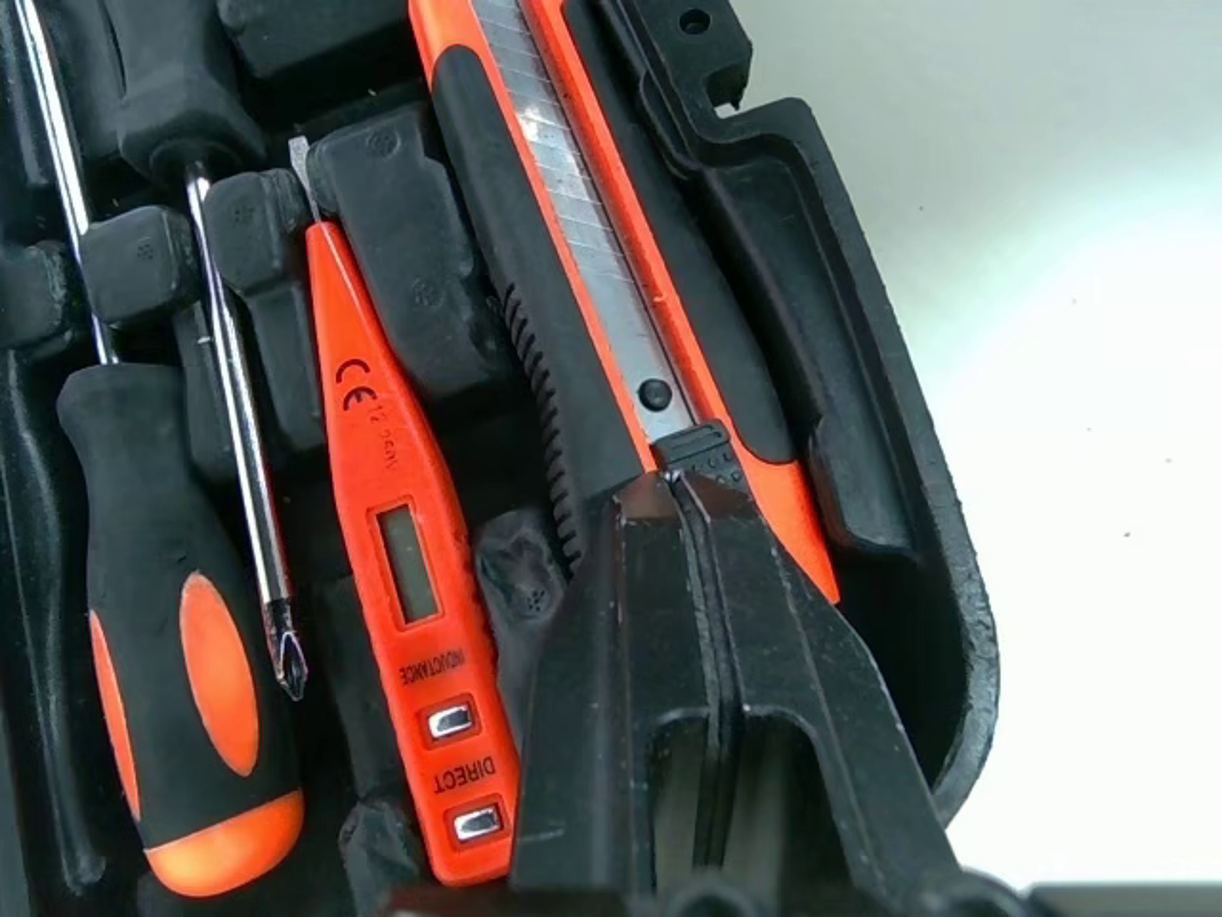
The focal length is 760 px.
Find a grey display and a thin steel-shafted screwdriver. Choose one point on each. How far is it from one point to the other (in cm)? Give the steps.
Grey display: at (409, 564), depth ≈ 11.1 cm
Thin steel-shafted screwdriver: at (237, 449), depth ≈ 12.0 cm
Gap in the image plane ≈ 3.4 cm
Depth gap = 12.0 − 11.1 = 0.9 cm
Distance = √(gap in the image plane² + depth gap²) = √(3.4² + 0.9²) = 3.5 cm
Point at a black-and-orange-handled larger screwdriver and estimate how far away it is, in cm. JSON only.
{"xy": [163, 631], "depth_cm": 10.9}
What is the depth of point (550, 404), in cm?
11.1
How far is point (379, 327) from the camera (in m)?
0.12
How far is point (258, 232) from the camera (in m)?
0.12
